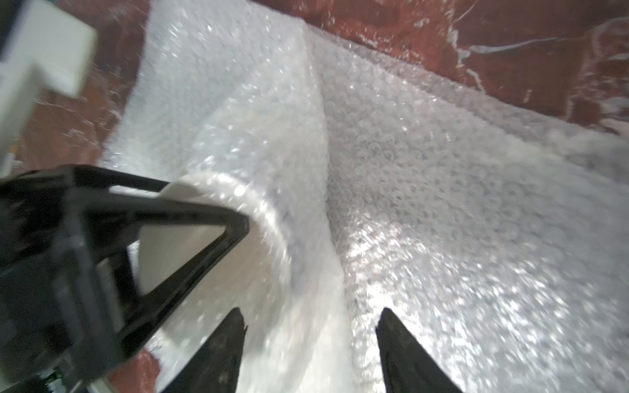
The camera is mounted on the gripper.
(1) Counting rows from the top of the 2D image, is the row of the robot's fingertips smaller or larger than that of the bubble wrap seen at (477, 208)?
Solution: The row number is larger for the robot's fingertips.
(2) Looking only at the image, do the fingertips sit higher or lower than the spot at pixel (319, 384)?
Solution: The fingertips are higher in the image.
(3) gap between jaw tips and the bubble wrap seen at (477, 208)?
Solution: The bubble wrap seen at (477, 208) lies roughly 13.3cm from the fingertips.
